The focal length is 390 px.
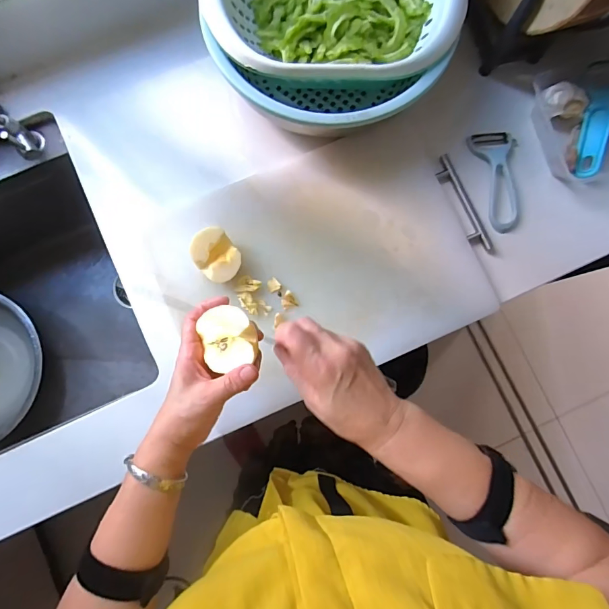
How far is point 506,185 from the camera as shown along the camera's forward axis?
53.7 cm

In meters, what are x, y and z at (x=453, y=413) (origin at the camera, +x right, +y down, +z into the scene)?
(0.511, 0.374, 1.347)

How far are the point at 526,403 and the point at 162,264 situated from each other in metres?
1.298

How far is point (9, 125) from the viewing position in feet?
1.703

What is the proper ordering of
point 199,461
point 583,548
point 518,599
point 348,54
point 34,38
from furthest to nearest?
1. point 199,461
2. point 34,38
3. point 348,54
4. point 583,548
5. point 518,599

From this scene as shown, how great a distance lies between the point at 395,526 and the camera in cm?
29.0

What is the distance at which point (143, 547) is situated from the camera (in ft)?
1.114

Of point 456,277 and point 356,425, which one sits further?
point 456,277

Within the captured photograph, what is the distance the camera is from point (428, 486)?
1.077ft

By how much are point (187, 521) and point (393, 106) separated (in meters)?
1.211

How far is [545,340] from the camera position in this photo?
4.269 feet

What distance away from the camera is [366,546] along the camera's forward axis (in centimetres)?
26.5

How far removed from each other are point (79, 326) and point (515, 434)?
1.345 meters

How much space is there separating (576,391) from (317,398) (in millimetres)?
1364

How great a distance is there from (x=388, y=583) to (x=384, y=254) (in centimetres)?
37.4

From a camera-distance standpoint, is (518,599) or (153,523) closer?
(518,599)

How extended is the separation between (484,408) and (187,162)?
124.8cm

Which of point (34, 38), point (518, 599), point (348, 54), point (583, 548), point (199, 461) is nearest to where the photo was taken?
point (518, 599)

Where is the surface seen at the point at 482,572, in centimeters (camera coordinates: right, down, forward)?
(11.0, 16.6, 24.3)

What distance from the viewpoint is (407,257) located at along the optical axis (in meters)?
0.524

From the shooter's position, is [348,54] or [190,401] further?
[348,54]

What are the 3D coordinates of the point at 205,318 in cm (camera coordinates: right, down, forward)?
(-9.7, 1.4, 38.6)

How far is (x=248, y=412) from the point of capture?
50.1 centimetres
